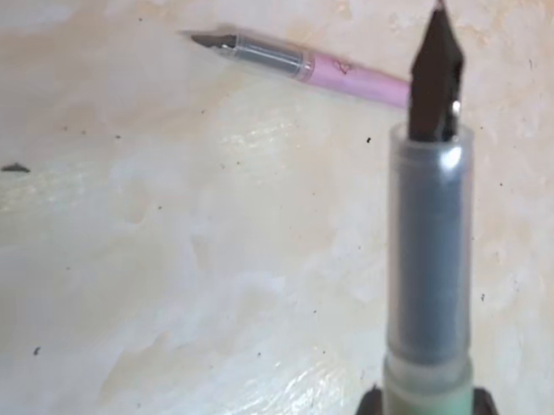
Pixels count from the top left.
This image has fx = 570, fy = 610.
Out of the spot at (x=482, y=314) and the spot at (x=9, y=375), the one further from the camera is the spot at (x=482, y=314).
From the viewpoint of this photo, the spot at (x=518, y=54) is 29.8 centimetres away.
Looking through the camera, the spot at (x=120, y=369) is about 19.1 centimetres away.
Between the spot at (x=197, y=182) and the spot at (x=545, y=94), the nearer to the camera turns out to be the spot at (x=197, y=182).
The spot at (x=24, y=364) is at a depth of 17.9 centimetres.
